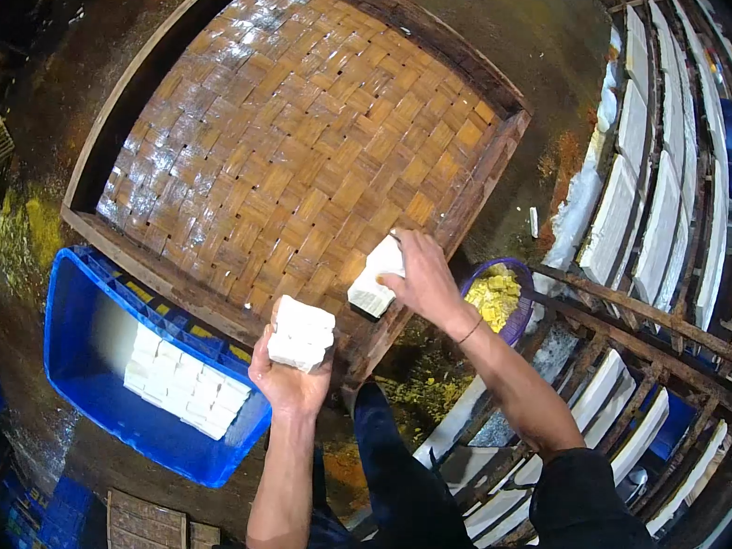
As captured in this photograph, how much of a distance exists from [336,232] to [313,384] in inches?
8.48

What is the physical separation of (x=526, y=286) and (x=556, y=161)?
613mm

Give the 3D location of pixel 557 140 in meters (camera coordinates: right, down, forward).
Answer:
(0.869, -0.609, 0.990)

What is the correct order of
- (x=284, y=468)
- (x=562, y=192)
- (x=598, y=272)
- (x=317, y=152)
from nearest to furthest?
(x=284, y=468)
(x=317, y=152)
(x=598, y=272)
(x=562, y=192)

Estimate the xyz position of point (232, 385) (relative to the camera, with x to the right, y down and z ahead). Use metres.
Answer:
(-0.295, 0.245, 0.557)

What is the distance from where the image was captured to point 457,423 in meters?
1.239

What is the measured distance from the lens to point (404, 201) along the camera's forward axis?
0.437 meters

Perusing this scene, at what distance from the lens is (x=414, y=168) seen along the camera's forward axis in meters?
0.423

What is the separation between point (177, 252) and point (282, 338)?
24.2cm

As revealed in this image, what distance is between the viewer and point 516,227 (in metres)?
1.041

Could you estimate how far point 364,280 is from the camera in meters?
0.438

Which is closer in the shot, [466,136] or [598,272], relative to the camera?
[466,136]

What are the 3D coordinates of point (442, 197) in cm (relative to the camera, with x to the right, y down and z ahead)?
(12.6, -12.8, 45.2)

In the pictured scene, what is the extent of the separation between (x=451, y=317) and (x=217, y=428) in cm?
61.2

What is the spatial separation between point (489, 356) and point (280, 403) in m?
0.250

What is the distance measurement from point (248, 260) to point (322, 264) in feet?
0.370

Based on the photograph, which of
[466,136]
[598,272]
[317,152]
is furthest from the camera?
[598,272]

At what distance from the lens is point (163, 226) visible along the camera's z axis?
14.09 inches

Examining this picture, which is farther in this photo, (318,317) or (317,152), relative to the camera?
(317,152)

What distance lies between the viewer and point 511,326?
1.003 m

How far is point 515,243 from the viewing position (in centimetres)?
105.3

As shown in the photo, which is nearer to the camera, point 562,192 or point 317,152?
point 317,152

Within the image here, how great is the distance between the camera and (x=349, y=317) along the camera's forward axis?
0.467 m
